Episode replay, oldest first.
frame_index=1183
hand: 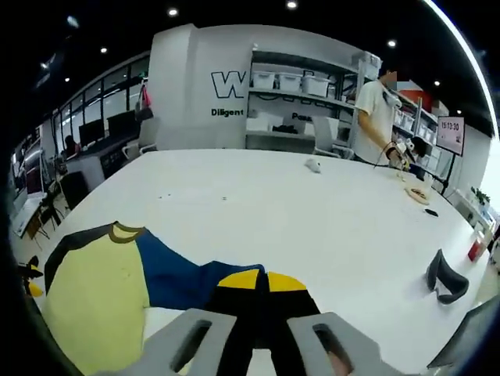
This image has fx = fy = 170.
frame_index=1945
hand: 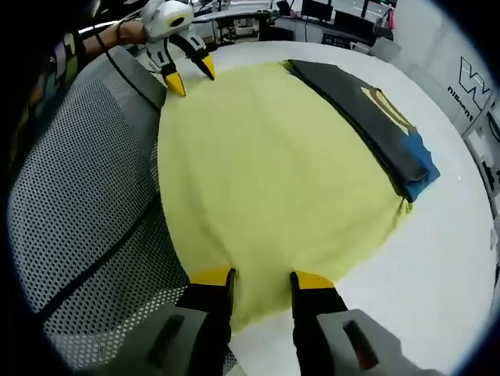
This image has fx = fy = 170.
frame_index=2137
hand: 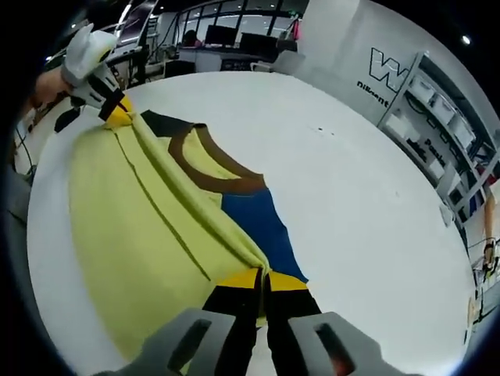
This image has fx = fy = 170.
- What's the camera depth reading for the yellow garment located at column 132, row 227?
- 4.3 inches.
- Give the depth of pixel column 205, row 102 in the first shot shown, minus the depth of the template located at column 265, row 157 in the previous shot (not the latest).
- 80.8 inches.
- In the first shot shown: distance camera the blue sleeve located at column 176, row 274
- 10.5 inches.
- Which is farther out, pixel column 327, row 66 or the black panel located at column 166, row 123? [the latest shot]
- Pixel column 327, row 66.
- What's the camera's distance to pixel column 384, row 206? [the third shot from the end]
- 21.3 inches.
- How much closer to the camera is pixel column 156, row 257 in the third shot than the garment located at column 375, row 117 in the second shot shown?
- 3.7 inches.
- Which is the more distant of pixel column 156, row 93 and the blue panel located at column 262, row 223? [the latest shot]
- Pixel column 156, row 93.
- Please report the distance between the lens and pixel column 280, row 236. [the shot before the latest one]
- 5.1 inches.
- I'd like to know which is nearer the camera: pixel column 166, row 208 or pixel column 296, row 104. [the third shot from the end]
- Pixel column 166, row 208.
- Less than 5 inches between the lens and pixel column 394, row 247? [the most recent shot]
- No.
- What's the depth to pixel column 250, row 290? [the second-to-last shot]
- 4.4 inches.
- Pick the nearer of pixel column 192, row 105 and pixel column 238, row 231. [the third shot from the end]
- Pixel column 238, row 231.
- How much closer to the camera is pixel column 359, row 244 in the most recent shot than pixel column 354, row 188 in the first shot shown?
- 19.4 inches.
